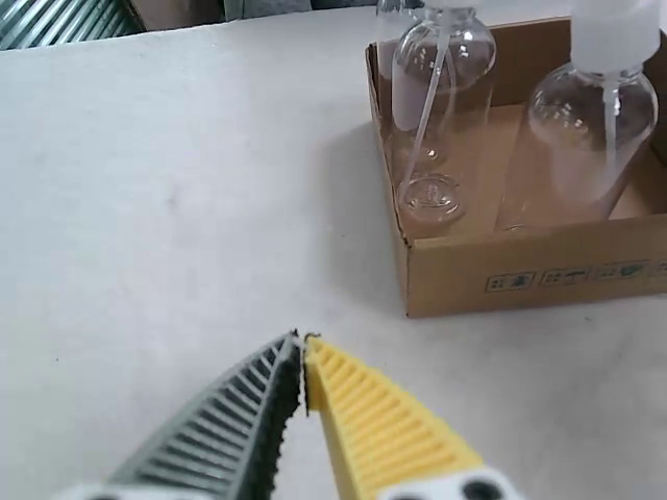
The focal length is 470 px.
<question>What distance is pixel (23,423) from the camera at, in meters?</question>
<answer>Pixel (23,423) sits about 0.208 m away.</answer>
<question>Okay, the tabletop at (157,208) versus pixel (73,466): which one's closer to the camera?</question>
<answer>pixel (73,466)</answer>
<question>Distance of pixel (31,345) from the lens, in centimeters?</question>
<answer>Estimated at 23.4 cm.</answer>
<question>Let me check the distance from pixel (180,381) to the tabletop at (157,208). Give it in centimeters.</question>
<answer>Best guess: 11.8 cm.</answer>
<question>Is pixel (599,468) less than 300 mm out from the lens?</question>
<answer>yes</answer>
